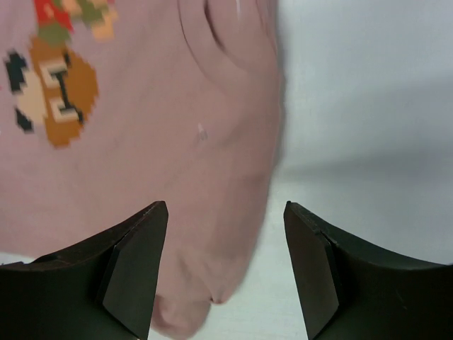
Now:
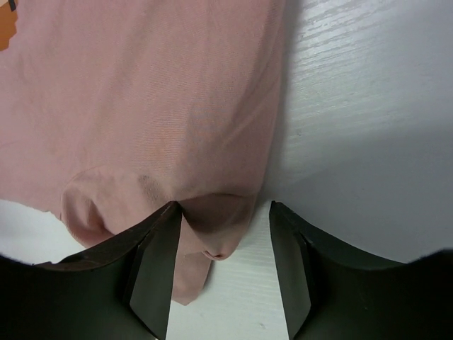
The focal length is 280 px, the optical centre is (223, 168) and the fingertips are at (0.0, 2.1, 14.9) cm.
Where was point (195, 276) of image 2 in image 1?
[197, 318]
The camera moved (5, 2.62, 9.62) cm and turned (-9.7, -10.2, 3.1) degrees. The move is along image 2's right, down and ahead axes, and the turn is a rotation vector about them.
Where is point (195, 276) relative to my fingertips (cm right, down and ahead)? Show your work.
Match in image 1: (197, 318)
Lens distortion: small
Without the rotation = (197, 318) rotated by (9.7, 10.2, -3.1) degrees = (254, 261)
Disparity in x = 254 - 195 = 59 px
Pixels from centre = 254 - 223 = 31 px
Depth = (focal length · move right - pixels from centre · move ahead) / disparity = (280 · 5 - 31 · 9.62) / 59 = (1400 - 298.22) / 59 = 1101.78 / 59 = 18.7 cm
Right of the camera = (x - centre x) · depth / focal length = (195 - 223) · 18.7 / 280 = -1.9 cm
Down from the camera = (y - centre y) · depth / focal length = (276 - 168) · 18.7 / 280 = 7.2 cm
From the fingertips = (right, down, depth) - fingertips = (-1.9, 7.2, 18.7) - (0.0, 2.1, 14.9) = (-1.9, 5.1, 3.8) cm
Would the fingertips close on that exact spot? no
